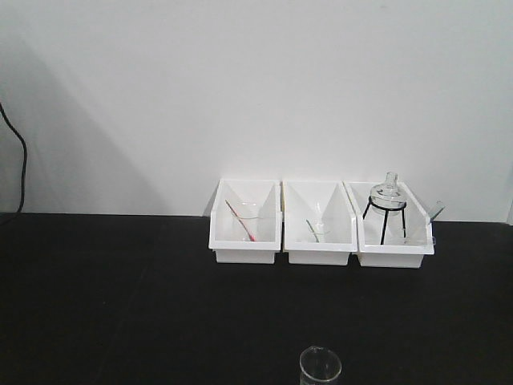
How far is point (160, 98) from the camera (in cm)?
94.9
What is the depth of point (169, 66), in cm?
92.2
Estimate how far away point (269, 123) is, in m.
0.969
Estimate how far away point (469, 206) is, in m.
1.038
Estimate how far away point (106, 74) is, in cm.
93.6
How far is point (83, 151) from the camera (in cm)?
101.9
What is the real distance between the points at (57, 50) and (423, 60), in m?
0.846
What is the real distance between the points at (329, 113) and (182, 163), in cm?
39.1
